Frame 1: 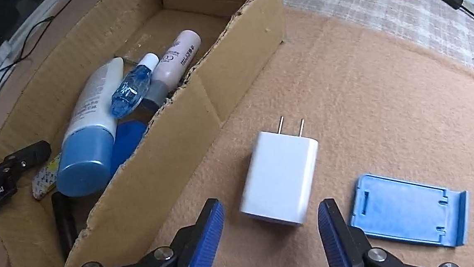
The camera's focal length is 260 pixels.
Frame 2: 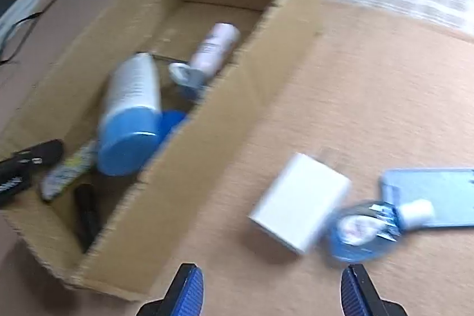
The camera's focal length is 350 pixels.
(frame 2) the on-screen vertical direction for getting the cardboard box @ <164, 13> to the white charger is down
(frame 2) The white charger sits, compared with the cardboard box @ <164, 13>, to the right in the photo.
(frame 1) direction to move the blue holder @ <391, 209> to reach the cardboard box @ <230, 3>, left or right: left
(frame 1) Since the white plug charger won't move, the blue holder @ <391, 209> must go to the left in the image to meet it.
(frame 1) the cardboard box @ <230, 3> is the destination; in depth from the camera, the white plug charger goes farther
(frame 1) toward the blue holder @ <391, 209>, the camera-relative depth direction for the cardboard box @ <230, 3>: closer
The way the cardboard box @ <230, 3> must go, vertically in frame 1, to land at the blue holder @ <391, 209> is down.
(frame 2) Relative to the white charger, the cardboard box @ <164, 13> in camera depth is farther.
